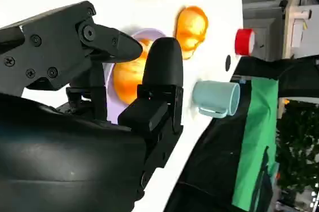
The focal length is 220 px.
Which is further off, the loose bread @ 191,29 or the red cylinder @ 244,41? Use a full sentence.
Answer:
Of the two, the loose bread @ 191,29 and the red cylinder @ 244,41, the farther is the red cylinder.
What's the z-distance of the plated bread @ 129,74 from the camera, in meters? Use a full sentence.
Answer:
The plated bread @ 129,74 is at a depth of 0.293 meters.
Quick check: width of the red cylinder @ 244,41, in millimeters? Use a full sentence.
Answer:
The span of the red cylinder @ 244,41 from edge to edge is 71 millimeters.
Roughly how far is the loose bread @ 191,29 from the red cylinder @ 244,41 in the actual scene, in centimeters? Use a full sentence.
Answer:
The distance separating the loose bread @ 191,29 and the red cylinder @ 244,41 is roughly 43.3 centimeters.
